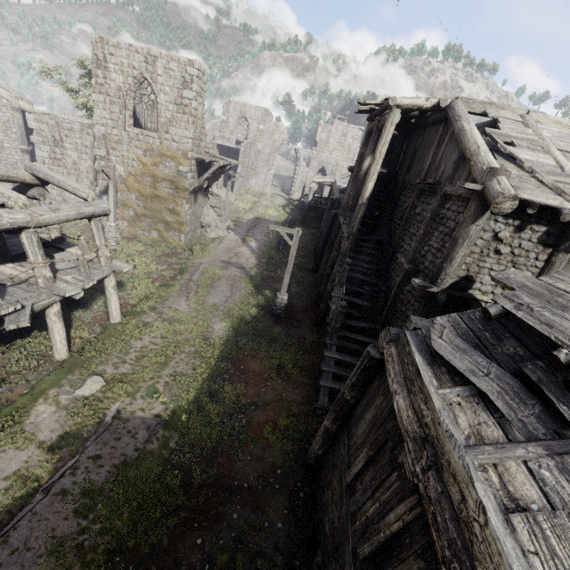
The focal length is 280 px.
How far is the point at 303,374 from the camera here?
1159 cm

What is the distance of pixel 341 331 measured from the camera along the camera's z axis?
11.5m

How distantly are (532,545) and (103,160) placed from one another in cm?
2364

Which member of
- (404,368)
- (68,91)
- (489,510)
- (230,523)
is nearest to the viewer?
(489,510)

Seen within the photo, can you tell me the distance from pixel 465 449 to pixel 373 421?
2350 millimetres

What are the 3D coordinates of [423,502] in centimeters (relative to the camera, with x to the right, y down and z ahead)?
(154, 243, 318)

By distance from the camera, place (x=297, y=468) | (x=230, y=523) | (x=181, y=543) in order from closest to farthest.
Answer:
(x=181, y=543)
(x=230, y=523)
(x=297, y=468)

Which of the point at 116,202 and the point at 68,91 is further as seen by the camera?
the point at 68,91

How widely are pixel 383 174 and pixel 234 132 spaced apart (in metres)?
30.2

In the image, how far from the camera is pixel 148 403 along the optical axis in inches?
351

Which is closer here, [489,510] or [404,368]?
[489,510]

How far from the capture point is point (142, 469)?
691 centimetres

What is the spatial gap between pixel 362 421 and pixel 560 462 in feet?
11.1

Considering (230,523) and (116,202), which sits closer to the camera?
(230,523)

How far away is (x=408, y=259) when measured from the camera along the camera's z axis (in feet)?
35.3

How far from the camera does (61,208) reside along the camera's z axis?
354 inches

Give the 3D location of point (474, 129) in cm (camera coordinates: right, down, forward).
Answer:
(606, -498, 913)

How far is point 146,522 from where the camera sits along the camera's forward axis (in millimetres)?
6129

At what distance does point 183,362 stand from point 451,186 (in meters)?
11.2

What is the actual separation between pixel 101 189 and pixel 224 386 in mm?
17075

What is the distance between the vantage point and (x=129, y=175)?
61.9 feet

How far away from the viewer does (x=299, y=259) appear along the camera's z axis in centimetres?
2264

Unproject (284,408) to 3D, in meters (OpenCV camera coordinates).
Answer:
(-0.02, 4.32, 9.99)
